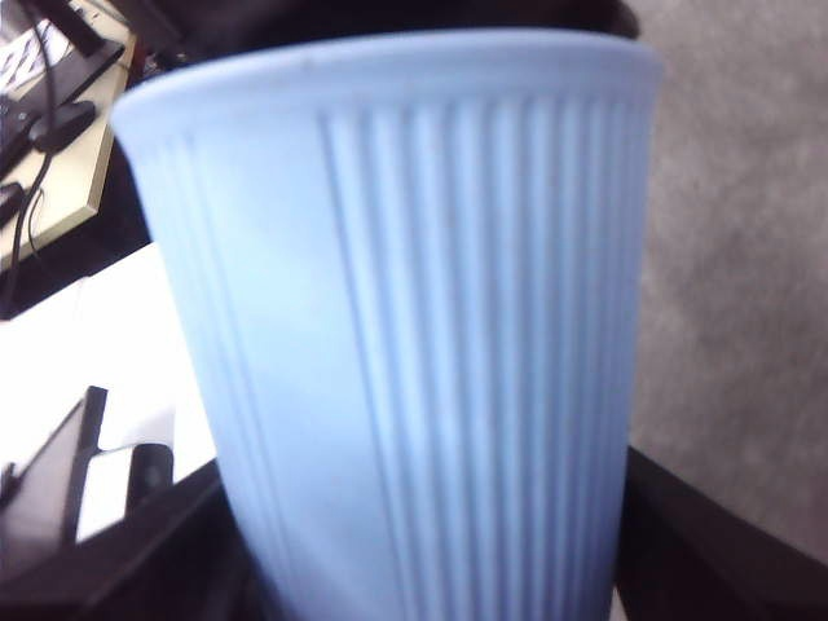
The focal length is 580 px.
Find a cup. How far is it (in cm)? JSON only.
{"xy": [395, 220], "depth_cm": 6.1}
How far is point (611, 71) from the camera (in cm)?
6.3
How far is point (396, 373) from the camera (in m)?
0.067
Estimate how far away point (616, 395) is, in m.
0.082
